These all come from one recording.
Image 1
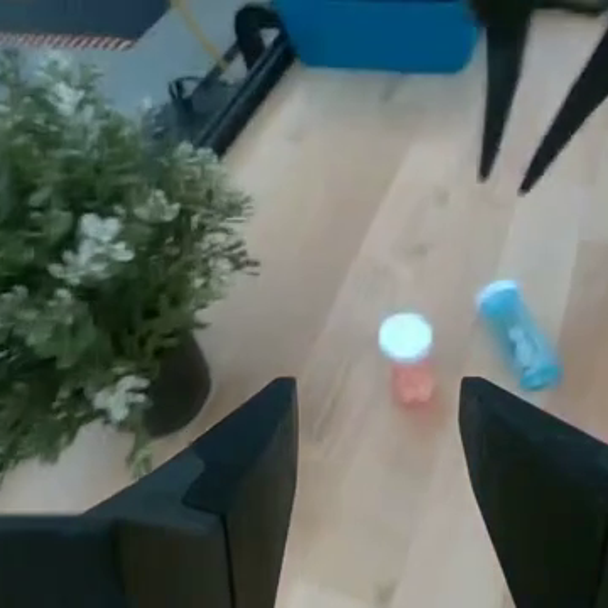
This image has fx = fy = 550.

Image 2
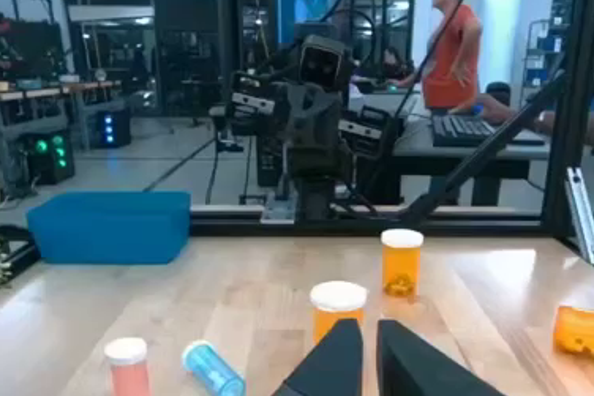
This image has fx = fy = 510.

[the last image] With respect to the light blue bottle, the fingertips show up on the right side of the frame.
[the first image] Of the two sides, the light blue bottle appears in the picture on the right.
